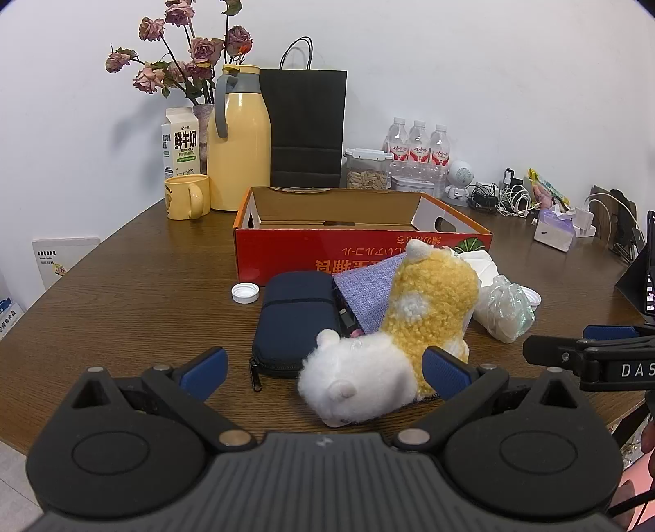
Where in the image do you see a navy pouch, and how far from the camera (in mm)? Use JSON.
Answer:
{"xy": [291, 323], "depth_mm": 252}

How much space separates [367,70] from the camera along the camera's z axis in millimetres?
698

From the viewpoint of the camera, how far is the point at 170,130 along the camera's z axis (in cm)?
57.1

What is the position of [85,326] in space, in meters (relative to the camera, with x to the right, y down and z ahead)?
(-0.257, 0.056, 0.251)

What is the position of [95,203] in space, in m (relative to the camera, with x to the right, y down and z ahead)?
(-0.778, -0.238, 0.800)

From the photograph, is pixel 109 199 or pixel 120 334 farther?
pixel 109 199

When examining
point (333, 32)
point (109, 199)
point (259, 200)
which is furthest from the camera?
point (109, 199)

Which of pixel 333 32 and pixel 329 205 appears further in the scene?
pixel 333 32

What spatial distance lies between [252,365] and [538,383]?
0.667 ft

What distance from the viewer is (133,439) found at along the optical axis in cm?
5.1

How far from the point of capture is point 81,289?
1.011ft

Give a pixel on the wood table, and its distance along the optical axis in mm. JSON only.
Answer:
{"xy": [123, 295], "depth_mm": 310}

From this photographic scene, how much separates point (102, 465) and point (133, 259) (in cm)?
43.1

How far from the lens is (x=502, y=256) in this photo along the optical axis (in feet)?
1.604

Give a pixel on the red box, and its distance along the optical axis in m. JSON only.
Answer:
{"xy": [360, 250], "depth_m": 0.341}

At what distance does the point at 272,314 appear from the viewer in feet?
0.866

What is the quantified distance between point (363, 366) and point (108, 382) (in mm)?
134

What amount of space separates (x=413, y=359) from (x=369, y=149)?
2.338ft

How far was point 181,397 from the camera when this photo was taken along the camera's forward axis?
0.244ft

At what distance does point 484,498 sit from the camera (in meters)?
0.038

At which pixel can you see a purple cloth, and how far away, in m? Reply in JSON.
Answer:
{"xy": [369, 291], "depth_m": 0.266}
